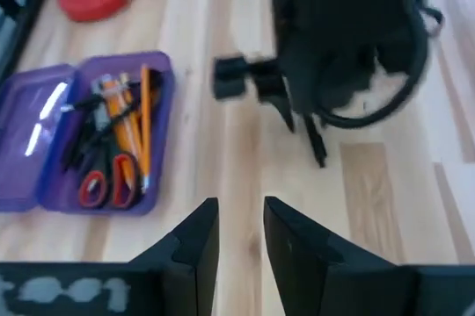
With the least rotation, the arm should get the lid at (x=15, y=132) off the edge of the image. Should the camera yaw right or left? right
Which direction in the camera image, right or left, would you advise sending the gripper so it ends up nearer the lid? left
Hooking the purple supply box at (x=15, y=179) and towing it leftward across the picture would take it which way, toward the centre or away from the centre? away from the centre
